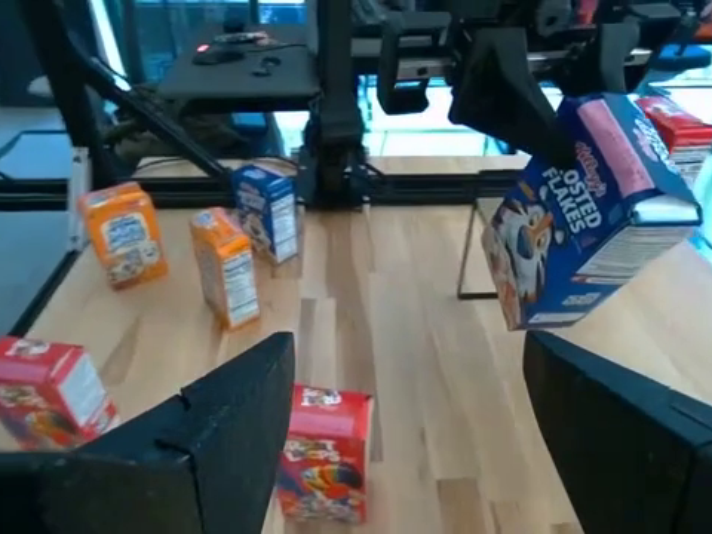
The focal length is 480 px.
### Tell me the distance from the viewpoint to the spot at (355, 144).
~734mm

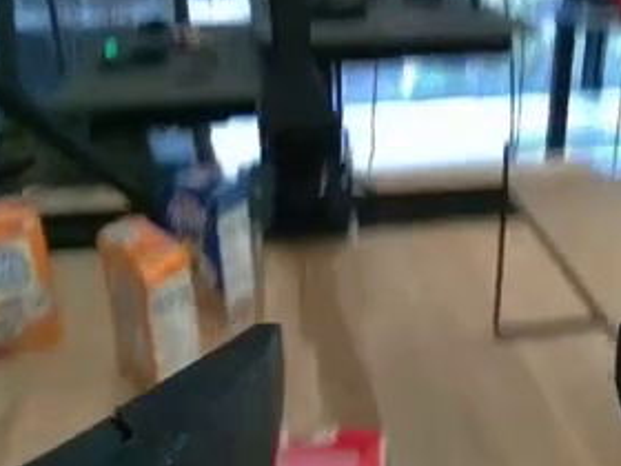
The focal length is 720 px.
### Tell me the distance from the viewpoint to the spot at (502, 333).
~630mm

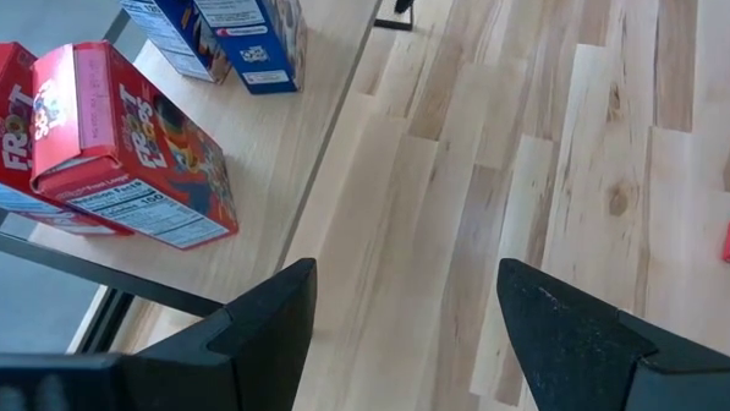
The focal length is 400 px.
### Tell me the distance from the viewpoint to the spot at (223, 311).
~74mm

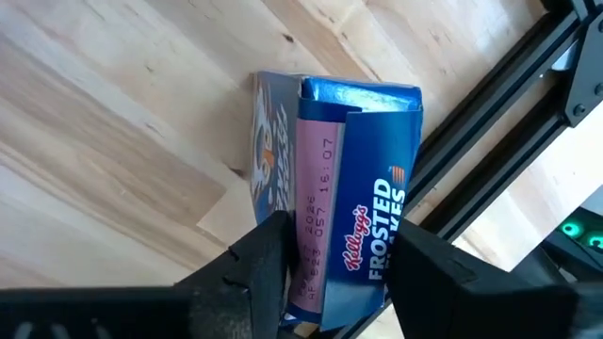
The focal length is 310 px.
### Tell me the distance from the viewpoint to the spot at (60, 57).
~157mm

